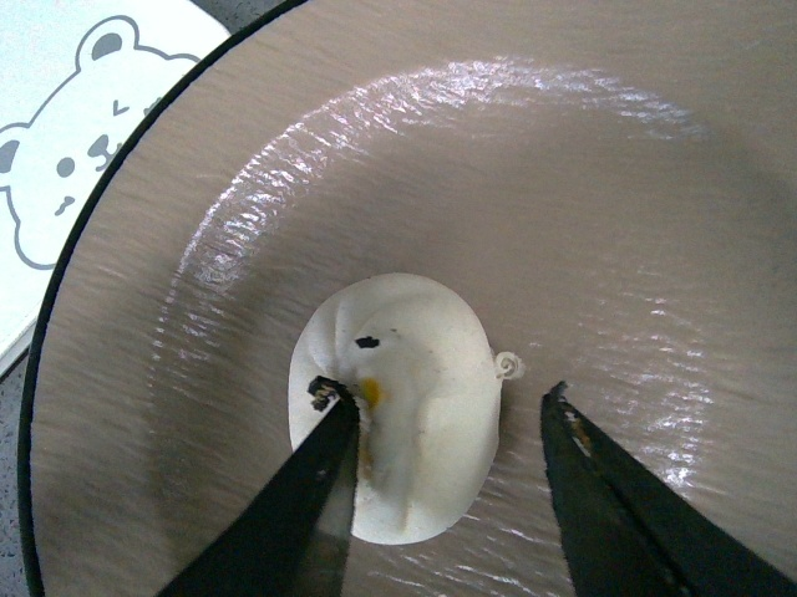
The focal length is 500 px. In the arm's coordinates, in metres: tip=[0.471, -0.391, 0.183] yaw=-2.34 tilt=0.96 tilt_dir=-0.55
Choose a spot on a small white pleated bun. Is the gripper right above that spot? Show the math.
Small white pleated bun: at (412, 362)
Going straight down, the gripper lands at: (441, 410)
Offset right in the picture ≈ -0.002 m
Offset up in the picture ≈ 0.006 m
Picture right, in the arm's axes = (cos(yaw), sin(yaw)) = (cos(-2.34), sin(-2.34)) = (-0.696, -0.718)
Picture up, in the arm's axes = (-sin(yaw), cos(yaw)) = (0.718, -0.696)
Move = offset right * picture right + offset up * picture up = -0.002 * (-0.696, -0.718) + 0.006 * (0.718, -0.696) = (0.006, -0.003) m
New position = tip + move = (0.471, -0.391) + (0.006, -0.003) = (0.477, -0.394) m
Length of the move = sqrt(0.006^2 + (-0.003)^2) = 0.007 m
Lined up (within 0.02 m)? 0.007 < 0.02, so yes
